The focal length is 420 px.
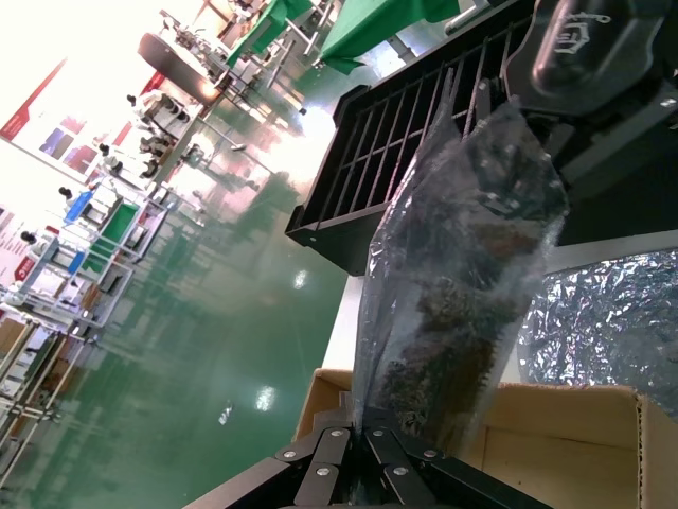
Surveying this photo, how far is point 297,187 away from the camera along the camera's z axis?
3.522m

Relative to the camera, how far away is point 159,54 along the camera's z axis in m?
6.570

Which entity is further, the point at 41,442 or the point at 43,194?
the point at 43,194

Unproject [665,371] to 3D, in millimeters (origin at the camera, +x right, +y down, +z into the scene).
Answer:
(279, 101, 348)

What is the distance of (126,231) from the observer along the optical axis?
588.6cm

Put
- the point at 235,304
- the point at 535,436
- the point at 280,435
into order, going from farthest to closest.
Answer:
the point at 235,304 → the point at 280,435 → the point at 535,436

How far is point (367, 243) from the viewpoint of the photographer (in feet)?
2.090

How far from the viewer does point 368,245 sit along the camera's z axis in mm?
642

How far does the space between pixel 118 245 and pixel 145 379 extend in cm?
273.9

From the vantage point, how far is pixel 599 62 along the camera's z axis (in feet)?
0.667

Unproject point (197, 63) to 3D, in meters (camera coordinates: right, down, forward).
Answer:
(-2.247, -3.068, 6.691)

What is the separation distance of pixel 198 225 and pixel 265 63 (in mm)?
2942

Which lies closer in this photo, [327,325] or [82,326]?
[327,325]

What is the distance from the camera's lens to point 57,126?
6168 millimetres

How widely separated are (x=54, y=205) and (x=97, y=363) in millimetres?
2550

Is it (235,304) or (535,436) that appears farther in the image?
(235,304)

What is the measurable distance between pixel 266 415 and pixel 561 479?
6.648 feet

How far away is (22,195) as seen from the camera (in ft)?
19.142

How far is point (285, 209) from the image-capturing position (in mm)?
3455

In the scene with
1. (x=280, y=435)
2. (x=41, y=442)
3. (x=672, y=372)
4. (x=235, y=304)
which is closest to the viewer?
(x=672, y=372)

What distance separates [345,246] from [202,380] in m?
2.657

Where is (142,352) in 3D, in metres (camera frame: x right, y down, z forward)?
(-1.960, 1.012, 4.182)

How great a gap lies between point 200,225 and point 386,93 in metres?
4.626
